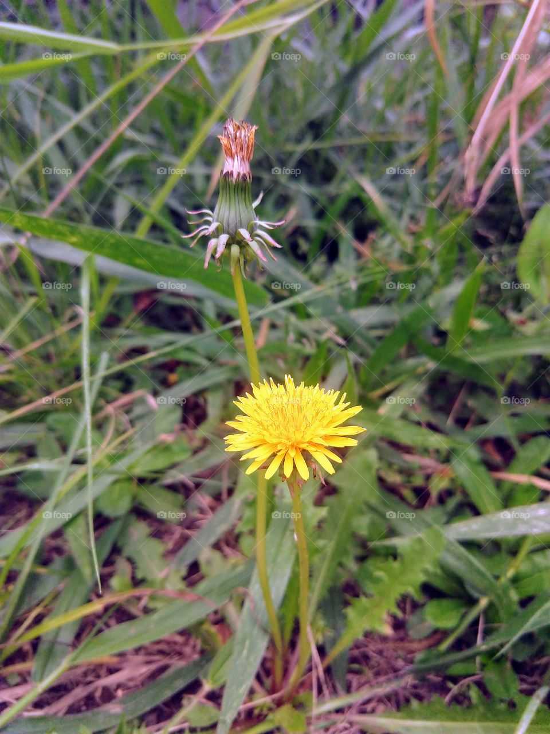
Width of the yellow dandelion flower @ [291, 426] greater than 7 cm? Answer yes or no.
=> no
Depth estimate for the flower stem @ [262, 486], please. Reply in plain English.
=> The depth is 16.2 cm.
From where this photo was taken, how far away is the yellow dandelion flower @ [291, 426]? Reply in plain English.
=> The depth is 14.8 cm.
